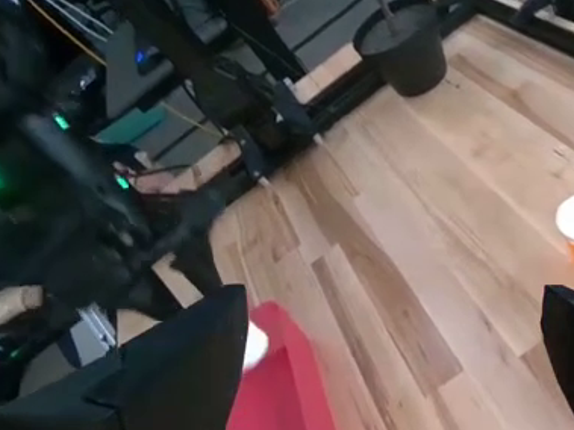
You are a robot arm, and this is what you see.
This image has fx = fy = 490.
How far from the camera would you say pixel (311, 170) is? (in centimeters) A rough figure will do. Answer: 73 cm
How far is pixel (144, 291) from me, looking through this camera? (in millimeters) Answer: 419 mm
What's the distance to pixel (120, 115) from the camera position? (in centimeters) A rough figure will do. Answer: 122 cm
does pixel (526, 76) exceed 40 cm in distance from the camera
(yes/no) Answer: yes
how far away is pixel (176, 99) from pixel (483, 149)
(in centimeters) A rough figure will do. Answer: 305 cm
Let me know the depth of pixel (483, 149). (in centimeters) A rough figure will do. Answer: 55 cm
